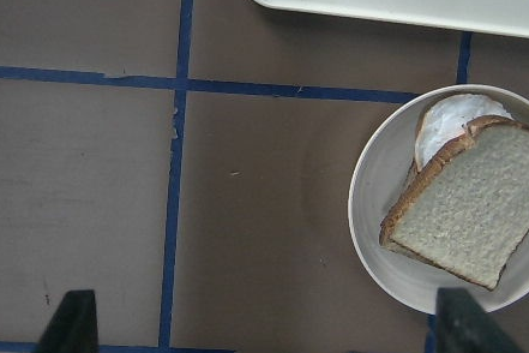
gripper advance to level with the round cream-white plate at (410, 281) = 31.3 cm
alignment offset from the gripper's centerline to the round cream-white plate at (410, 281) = right by 15.3 cm, down by 13.3 cm
